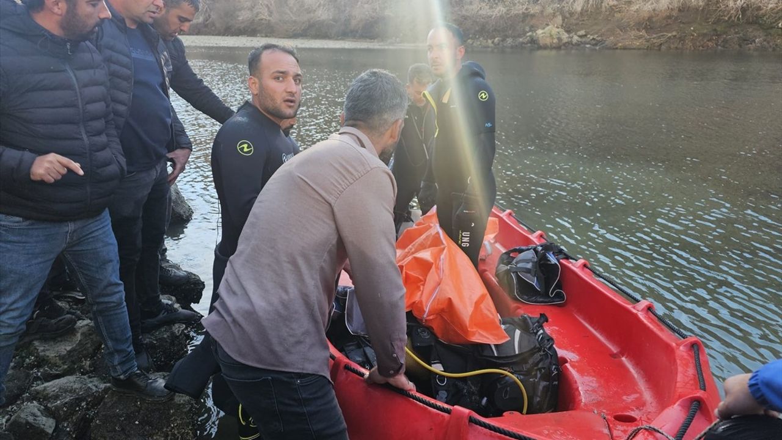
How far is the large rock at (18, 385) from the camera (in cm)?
341.8
